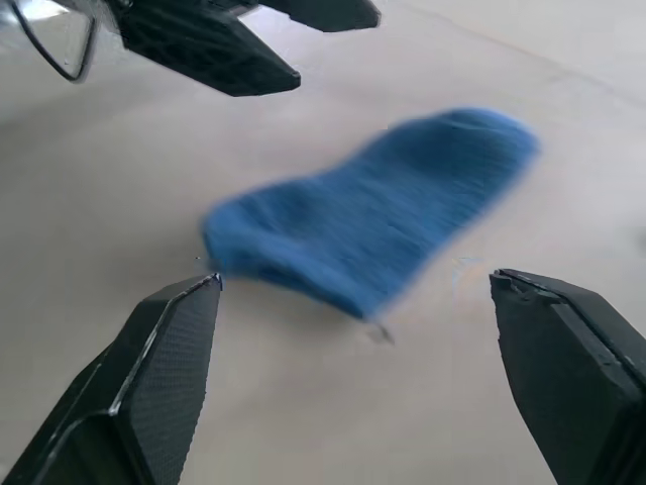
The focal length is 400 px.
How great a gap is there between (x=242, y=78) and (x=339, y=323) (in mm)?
107

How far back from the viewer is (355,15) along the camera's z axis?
213 mm

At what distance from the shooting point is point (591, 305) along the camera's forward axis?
71 millimetres

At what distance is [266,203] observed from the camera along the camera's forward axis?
204 mm

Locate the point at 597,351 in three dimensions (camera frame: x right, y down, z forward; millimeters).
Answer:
(44, 17, 63)

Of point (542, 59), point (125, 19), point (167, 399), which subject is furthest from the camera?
point (542, 59)

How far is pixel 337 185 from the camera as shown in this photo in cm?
21.0

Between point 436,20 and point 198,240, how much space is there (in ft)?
0.855

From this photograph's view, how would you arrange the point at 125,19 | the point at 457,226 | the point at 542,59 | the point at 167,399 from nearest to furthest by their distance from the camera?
the point at 167,399, the point at 125,19, the point at 457,226, the point at 542,59

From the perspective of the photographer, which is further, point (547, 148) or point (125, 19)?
point (547, 148)

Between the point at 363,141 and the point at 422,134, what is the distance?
0.115 feet

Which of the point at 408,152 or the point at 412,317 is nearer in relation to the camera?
the point at 412,317

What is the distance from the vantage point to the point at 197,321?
8.5 centimetres

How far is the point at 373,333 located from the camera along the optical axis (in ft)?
0.513

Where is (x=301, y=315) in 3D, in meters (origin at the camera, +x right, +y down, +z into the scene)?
(-0.008, 0.030, 0.166)

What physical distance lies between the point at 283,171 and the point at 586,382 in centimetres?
18.9

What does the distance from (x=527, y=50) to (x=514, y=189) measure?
0.140 metres

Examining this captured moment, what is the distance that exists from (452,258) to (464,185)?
45 millimetres

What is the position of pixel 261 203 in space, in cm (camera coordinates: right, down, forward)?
(-3.0, -2.0, 20.4)

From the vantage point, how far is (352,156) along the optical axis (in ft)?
0.748

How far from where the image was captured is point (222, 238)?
0.192 m

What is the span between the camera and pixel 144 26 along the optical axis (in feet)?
0.485

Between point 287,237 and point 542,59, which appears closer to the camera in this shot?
point 287,237
